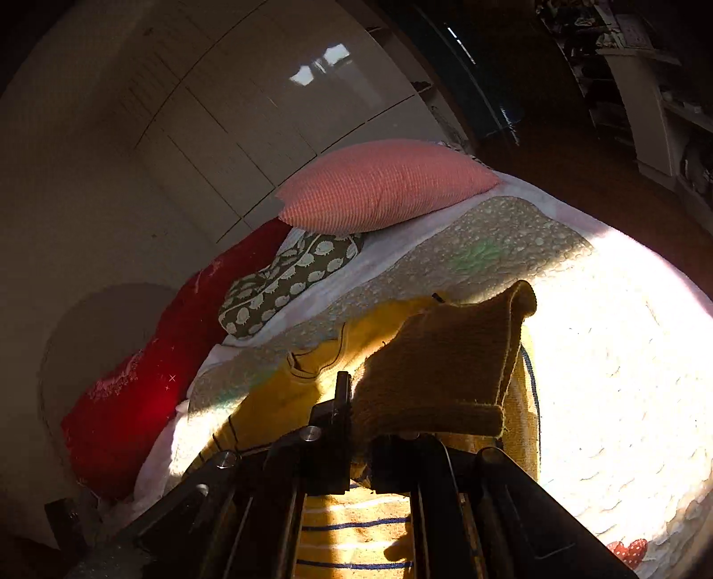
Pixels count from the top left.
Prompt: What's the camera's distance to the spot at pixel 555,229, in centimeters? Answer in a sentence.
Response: In this image, the depth of the spot at pixel 555,229 is roughly 27.2 centimeters.

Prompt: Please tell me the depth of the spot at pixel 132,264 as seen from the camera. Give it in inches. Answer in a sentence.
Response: The distance between the lens and the spot at pixel 132,264 is 57.4 inches.

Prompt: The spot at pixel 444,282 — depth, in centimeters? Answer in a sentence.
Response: Seen from the camera, the spot at pixel 444,282 lies at a depth of 35.2 centimeters.

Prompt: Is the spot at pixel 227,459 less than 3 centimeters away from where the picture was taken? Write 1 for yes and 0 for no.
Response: 0

